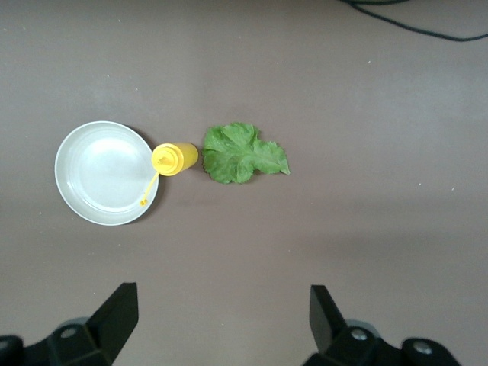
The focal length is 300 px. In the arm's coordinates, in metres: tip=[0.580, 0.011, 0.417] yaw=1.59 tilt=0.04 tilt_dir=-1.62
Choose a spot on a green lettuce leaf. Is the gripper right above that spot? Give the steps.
Green lettuce leaf: pixel (232, 152)
Going straight down, the gripper lands at: (246, 191)
Error right in the picture ≈ -0.023 m
Error up in the picture ≈ 0.074 m
Picture right, in the arm's axes = (cos(yaw), sin(yaw)) = (cos(1.59), sin(1.59)) = (-0.019, 1.000)
Picture up, in the arm's axes = (-sin(yaw), cos(yaw)) = (-1.000, -0.019)
Move = error right * picture right + error up * picture up = -0.023 * (-0.019, 1.000) + 0.074 * (-1.000, -0.019) = (-0.074, -0.024) m
Goal = tip + move = (0.580, 0.011) + (-0.074, -0.024) = (0.506, -0.013) m
Distance to move = sqrt((-0.074)^2 + (-0.024)^2) = 0.078 m
Lined up (within 0.02 m)? 0.078 >= 0.02, so no
